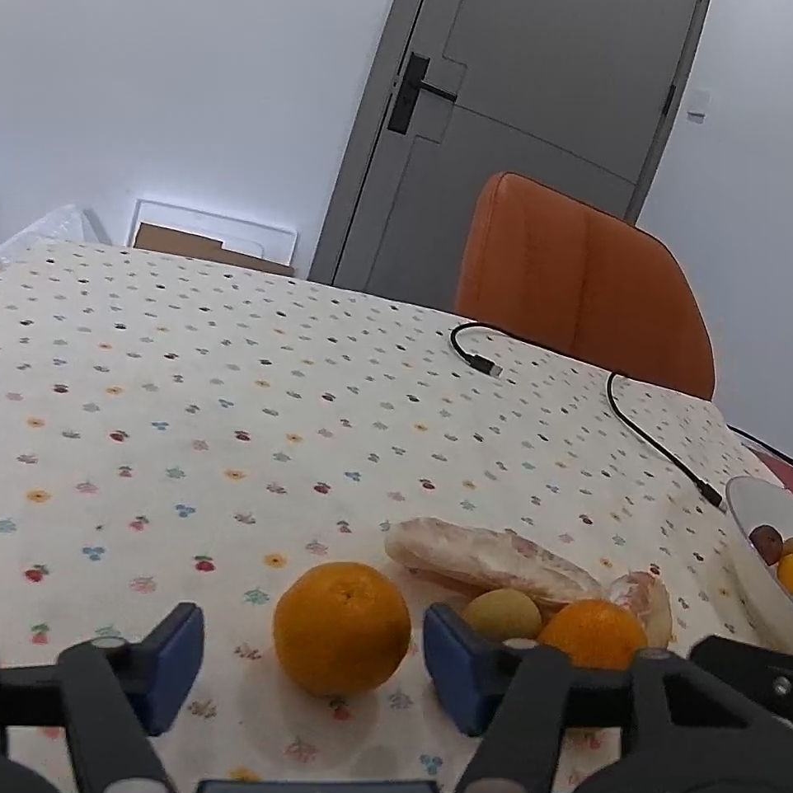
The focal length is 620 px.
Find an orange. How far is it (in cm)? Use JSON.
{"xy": [344, 617], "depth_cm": 15.8}
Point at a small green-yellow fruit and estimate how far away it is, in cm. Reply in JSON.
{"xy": [499, 613], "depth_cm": 19.1}
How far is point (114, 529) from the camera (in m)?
0.205
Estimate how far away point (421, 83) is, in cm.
138.4
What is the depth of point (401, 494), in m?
0.276
